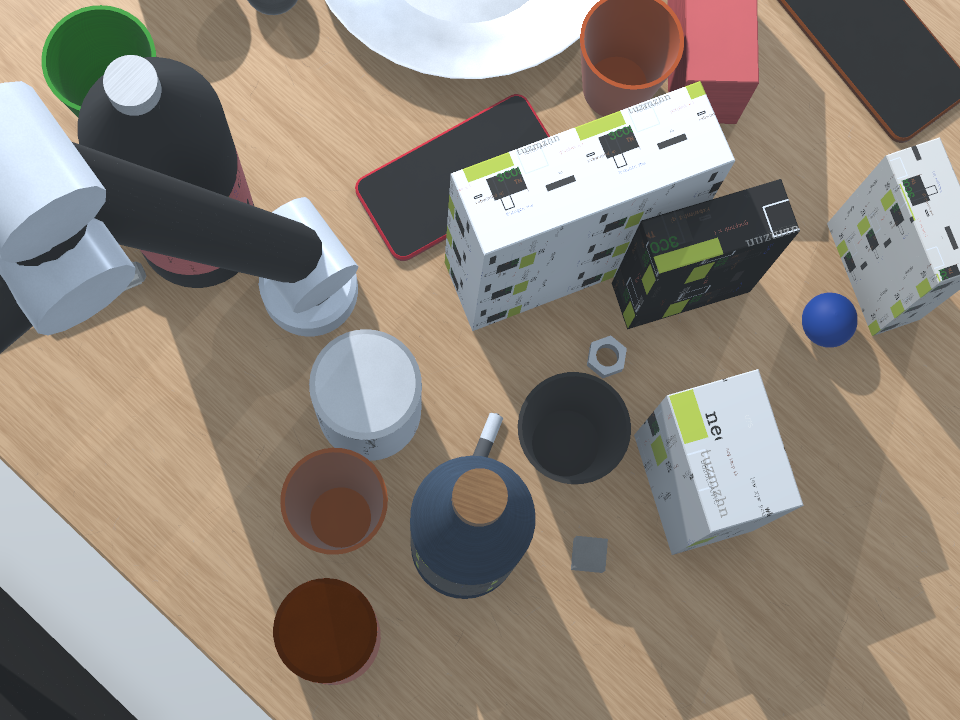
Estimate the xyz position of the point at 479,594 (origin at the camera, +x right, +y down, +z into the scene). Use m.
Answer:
(0.000, 0.161, 1.196)

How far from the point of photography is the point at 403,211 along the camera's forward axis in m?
1.270

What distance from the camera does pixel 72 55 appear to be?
121.8cm

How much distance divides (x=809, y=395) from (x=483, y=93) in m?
0.329

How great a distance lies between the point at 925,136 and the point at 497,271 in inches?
15.62

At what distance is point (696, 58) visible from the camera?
1216 millimetres

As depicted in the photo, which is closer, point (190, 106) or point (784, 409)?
point (190, 106)

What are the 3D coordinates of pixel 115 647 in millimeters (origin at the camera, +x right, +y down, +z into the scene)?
(-420, 331, 2002)

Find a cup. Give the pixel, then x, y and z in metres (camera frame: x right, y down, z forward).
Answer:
(627, 52), at (0.110, -0.229, 1.295)

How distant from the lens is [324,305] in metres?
1.227

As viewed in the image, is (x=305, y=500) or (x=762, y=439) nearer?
(x=762, y=439)

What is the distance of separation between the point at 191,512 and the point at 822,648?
0.457 meters

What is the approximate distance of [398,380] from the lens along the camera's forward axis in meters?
1.142

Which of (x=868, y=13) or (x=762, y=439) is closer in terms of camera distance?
(x=762, y=439)

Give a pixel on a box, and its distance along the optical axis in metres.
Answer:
[577, 202], 1.056 metres

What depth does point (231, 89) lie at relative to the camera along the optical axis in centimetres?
129.2

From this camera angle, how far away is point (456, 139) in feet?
4.207

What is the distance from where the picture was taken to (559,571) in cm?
123.2

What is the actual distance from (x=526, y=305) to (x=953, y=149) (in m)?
0.347
